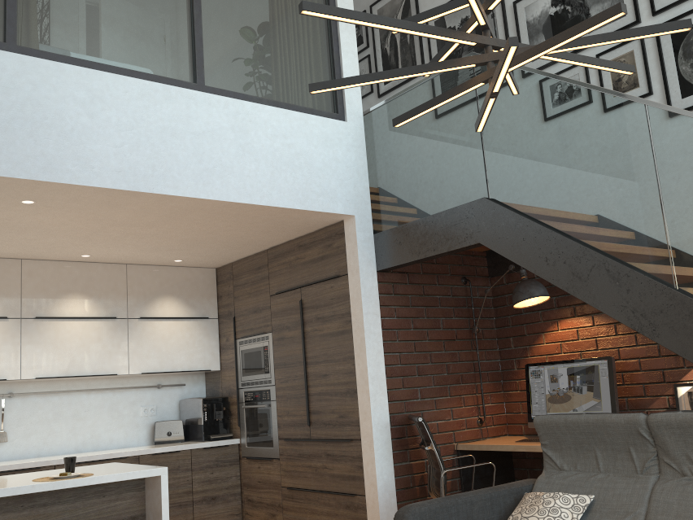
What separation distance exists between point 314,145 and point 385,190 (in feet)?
2.00

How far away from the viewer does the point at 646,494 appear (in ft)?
10.8

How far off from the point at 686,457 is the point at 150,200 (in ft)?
10.3

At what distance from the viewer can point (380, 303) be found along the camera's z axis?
5106 mm

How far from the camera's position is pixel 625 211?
3.70 meters

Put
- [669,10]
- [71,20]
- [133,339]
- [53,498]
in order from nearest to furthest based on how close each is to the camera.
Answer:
1. [53,498]
2. [71,20]
3. [669,10]
4. [133,339]

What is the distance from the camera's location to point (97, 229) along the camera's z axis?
4931 millimetres

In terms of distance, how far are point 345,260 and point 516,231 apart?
141 cm

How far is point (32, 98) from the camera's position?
3.85 metres

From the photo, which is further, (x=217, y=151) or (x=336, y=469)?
(x=336, y=469)

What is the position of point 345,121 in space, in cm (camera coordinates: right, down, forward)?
(-1, -100, 522)

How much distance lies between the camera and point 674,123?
3518mm

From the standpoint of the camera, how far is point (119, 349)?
6.00m

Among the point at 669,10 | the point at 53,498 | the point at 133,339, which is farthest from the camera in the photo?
the point at 133,339

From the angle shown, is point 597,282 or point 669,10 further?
point 669,10

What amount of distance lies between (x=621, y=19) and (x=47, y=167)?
3892mm

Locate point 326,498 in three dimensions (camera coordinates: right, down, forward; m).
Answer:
(-0.14, 1.72, 5.21)

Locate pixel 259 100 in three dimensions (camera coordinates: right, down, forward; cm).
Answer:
(-58, -107, 481)

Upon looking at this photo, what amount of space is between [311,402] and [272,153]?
190 cm

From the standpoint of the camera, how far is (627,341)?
193 inches

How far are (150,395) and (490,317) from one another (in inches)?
121

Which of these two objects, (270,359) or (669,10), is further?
(270,359)

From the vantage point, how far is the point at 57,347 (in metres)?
5.69
